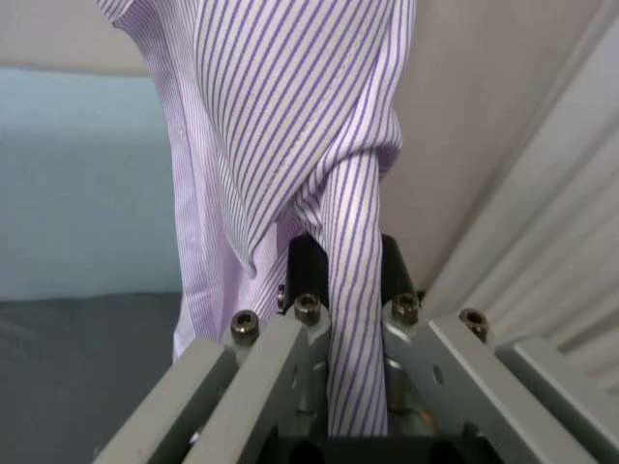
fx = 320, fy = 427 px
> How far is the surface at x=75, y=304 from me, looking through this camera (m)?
0.767 m
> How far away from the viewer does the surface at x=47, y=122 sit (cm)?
48.7 cm
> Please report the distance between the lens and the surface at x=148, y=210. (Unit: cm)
60.6 cm
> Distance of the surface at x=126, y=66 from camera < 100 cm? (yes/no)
Yes
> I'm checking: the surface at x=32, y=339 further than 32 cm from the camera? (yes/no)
Yes
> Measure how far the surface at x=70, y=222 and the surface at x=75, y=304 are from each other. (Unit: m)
0.250 m
